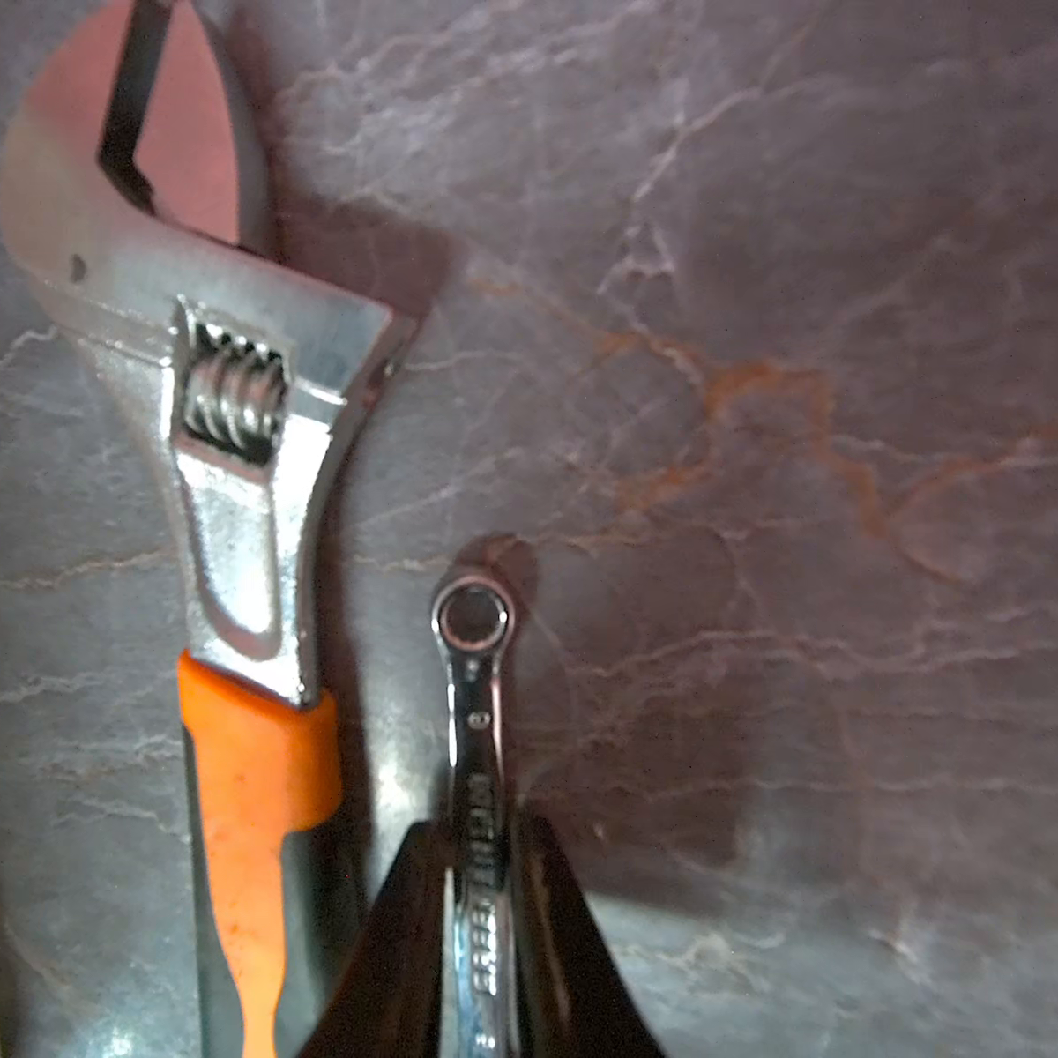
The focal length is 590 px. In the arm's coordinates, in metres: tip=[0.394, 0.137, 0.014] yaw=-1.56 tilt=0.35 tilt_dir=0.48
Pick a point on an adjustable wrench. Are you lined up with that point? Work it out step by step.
Adjustable wrench: pixel (242, 361)
Spot straight below the gripper: (474, 860)
Offset right in the image ≈ -0.029 m
Offset up in the image ≈ 0.071 m
Image right, in the arm's axes = (cos(yaw), sin(yaw)) = (cos(-1.56), sin(-1.56)) = (0.011, -1.000)
Image up, in the arm's axes = (-sin(yaw), cos(yaw)) = (1.000, 0.011)
Move = offset right × image right + offset up × image up = -0.029 × (0.011, -1.000) + 0.071 × (1.000, 0.011) = (0.071, 0.030) m
Goal = tip + move = (0.394, 0.137) + (0.071, 0.030) = (0.465, 0.167) m
Length of the move = √(0.071² + 0.030²) = 0.077 m
Lined up (within 0.02 m)? 0.077 ≥ 0.02, so no
